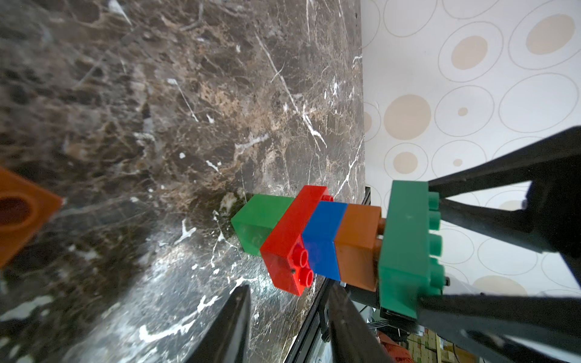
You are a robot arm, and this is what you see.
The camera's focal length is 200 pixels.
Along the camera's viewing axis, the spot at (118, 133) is 9.0 centimeters out.
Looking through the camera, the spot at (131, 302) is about 9.6 centimeters away.
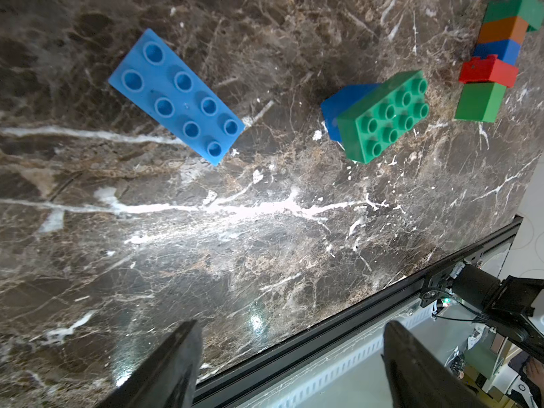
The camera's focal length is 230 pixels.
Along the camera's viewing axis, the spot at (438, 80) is 24.0 centimeters out.
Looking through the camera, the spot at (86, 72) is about 12.5 centimeters away.
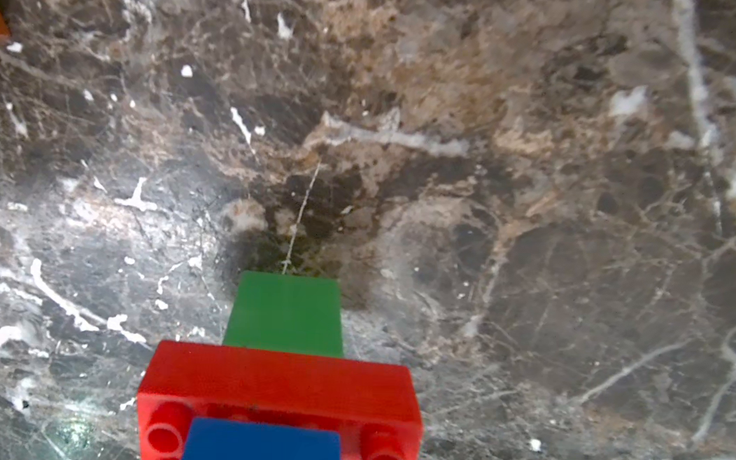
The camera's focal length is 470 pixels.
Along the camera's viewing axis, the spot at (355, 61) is 13.2 centimeters out.
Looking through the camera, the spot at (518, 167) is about 14.8 centimeters away.
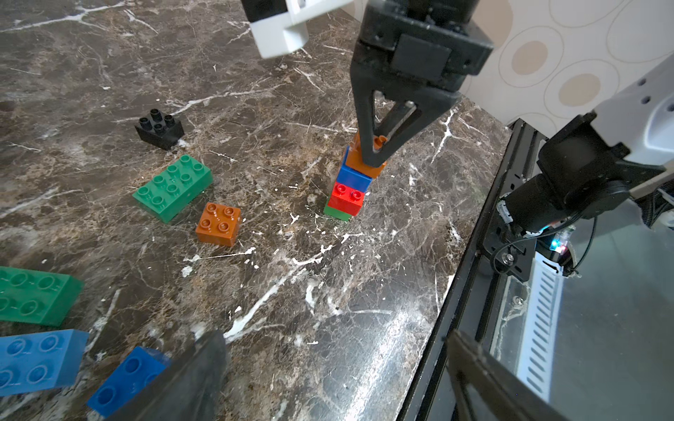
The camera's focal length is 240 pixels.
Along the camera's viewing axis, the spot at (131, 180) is 24.4 centimeters out.
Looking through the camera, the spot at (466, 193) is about 37.6 centimeters away.
